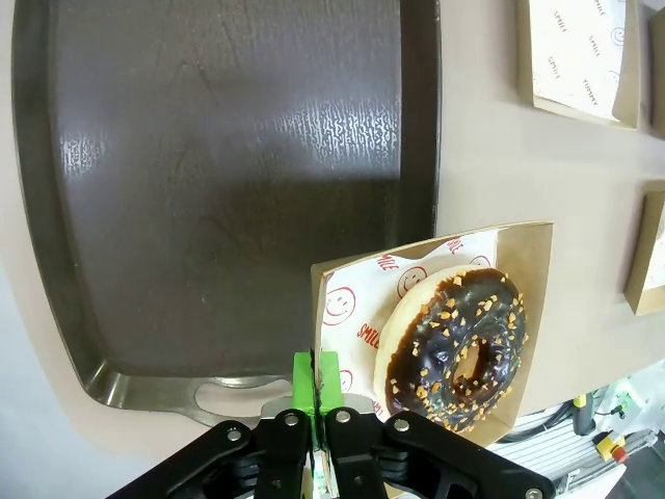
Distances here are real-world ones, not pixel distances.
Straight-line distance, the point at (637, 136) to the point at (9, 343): 0.657 m.
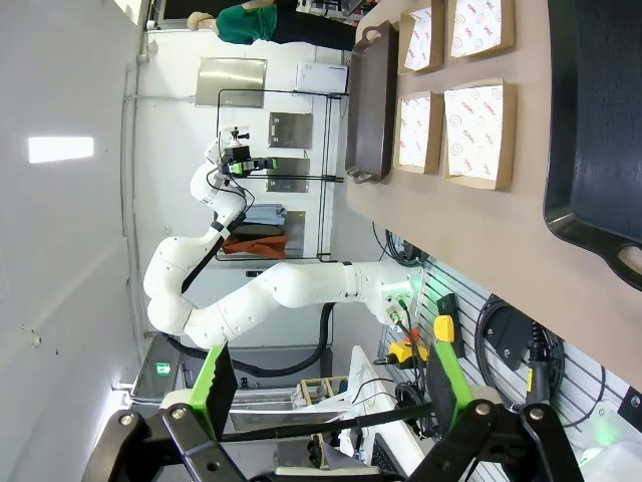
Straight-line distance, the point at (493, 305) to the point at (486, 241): 0.229 m.
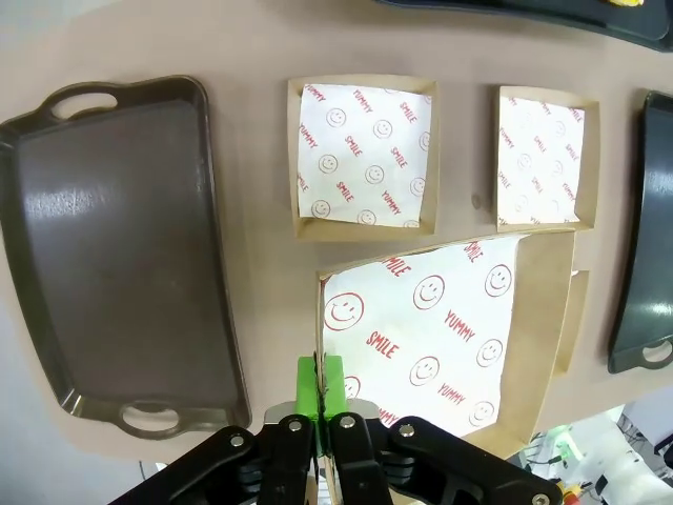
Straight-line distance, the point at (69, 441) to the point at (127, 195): 0.416 m.
